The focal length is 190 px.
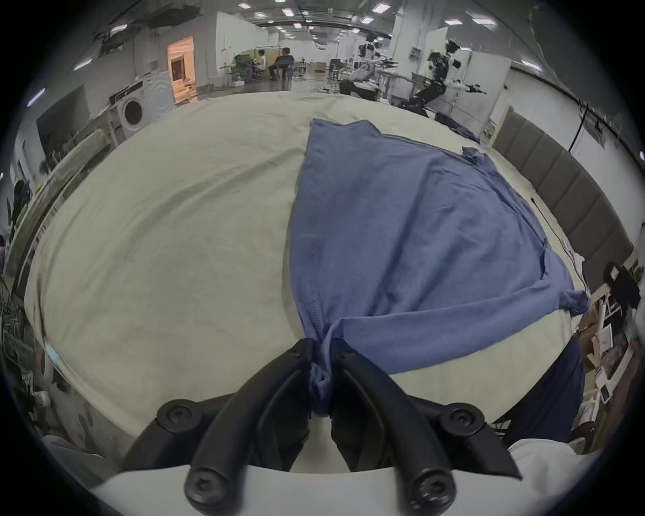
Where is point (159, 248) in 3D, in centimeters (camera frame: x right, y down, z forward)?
(-14.1, -0.9, 12.5)

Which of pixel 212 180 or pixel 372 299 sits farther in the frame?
pixel 212 180

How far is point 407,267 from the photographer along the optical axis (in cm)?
17.3

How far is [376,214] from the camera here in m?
0.206

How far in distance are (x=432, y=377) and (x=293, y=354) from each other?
0.398ft

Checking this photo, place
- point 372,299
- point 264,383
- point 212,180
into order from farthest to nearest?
point 212,180 > point 372,299 > point 264,383

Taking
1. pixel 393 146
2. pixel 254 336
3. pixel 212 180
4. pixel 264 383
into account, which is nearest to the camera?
pixel 264 383

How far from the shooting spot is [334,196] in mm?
213

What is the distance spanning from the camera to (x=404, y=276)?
16.7cm

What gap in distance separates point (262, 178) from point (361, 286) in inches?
5.87

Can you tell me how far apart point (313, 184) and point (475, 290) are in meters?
0.225

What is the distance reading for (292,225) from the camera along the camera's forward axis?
171 millimetres

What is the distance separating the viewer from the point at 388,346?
133 mm

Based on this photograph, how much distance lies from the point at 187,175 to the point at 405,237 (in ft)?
0.878

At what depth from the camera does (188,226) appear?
143 millimetres

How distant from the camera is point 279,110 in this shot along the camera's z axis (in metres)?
0.368

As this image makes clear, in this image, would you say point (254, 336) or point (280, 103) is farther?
point (280, 103)

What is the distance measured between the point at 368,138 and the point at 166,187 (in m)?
0.349

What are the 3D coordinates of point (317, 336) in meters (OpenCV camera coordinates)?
(-0.004, 0.056, 0.129)

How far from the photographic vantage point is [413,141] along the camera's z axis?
0.348 metres

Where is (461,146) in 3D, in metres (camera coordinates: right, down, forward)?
(0.464, -0.377, 0.454)

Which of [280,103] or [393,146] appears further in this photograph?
[280,103]

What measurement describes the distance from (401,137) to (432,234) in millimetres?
284
